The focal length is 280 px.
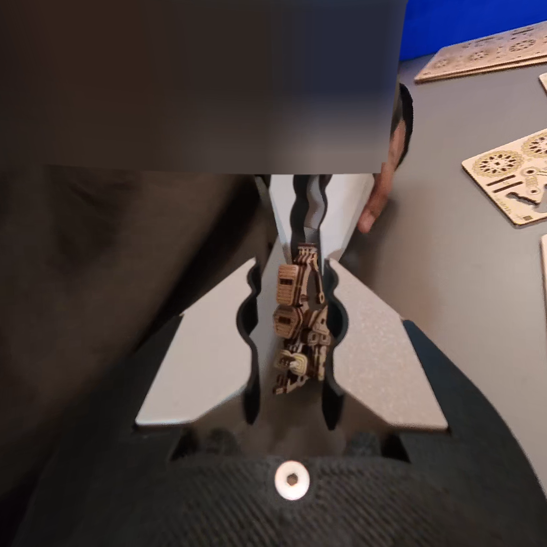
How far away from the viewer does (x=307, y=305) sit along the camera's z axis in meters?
0.162

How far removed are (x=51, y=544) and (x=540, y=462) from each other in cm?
16.8

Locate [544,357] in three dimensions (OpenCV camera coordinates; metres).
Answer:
(0.138, 0.043, 0.131)

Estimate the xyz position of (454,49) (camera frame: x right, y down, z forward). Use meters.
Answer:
(0.254, -0.310, 0.389)

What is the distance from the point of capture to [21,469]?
18.5 centimetres

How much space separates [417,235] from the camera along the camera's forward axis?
0.718 feet

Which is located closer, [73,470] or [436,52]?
[73,470]

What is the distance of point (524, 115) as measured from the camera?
0.816 feet

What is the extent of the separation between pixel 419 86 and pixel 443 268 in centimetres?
32.2

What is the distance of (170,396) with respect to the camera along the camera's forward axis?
2.72 inches

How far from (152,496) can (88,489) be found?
0.048 feet

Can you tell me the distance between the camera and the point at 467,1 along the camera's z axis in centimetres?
35.5

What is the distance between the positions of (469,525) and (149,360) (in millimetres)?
77

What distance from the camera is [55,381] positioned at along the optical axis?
0.611 ft

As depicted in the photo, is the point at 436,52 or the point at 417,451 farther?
the point at 436,52

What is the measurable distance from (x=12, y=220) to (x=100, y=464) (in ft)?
0.623

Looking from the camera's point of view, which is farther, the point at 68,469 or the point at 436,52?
the point at 436,52

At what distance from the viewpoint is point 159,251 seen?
23.2cm

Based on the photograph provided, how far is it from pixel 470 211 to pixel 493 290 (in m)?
0.076

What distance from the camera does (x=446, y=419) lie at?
5.9 cm

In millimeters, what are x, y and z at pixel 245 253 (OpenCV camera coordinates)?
(-27, -19, 296)
